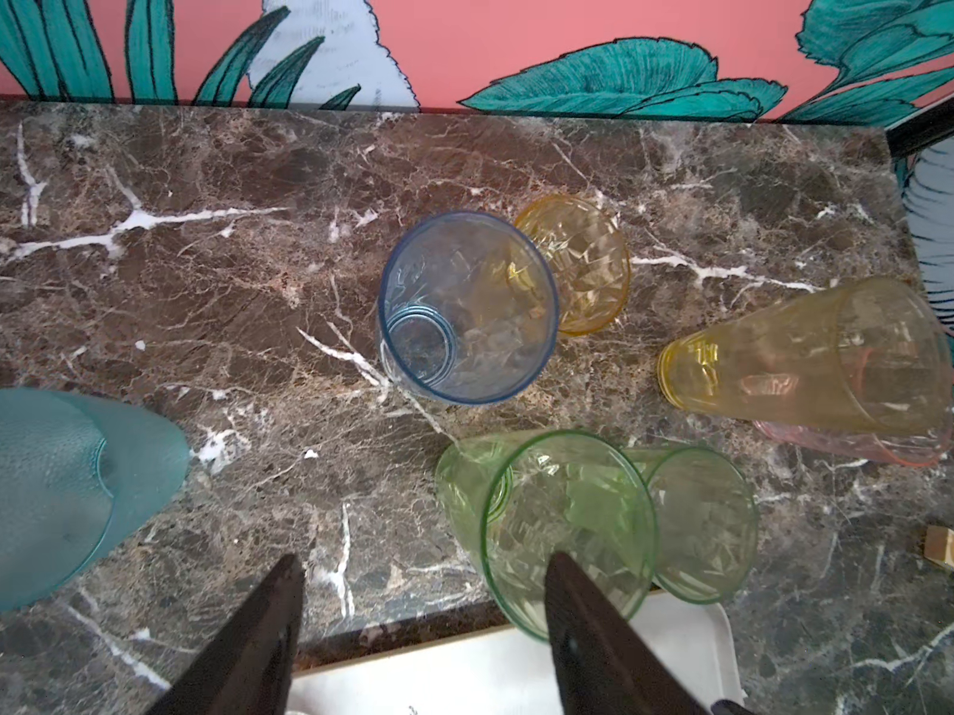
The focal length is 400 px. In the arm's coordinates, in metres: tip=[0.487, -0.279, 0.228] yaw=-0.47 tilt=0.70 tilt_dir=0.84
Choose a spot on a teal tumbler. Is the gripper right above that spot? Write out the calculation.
Teal tumbler: pixel (33, 475)
Going straight down, the gripper lands at: (363, 479)
Offset right in the picture ≈ -0.139 m
Offset up in the picture ≈ 0.016 m
Picture right, in the arm's axes = (cos(yaw), sin(yaw)) = (cos(-0.47), sin(-0.47)) = (0.892, -0.453)
Picture up, in the arm's axes = (-sin(yaw), cos(yaw)) = (0.453, 0.892)
Move = offset right × picture right + offset up × picture up = -0.139 × (0.892, -0.453) + 0.016 × (0.453, 0.892) = (-0.117, 0.077) m
New position = tip + move = (0.487, -0.279) + (-0.117, 0.077) = (0.370, -0.202) m
Length of the move = √((-0.117)² + 0.077²) = 0.140 m
Lined up (within 0.02 m)? 0.140 ≥ 0.02, so no
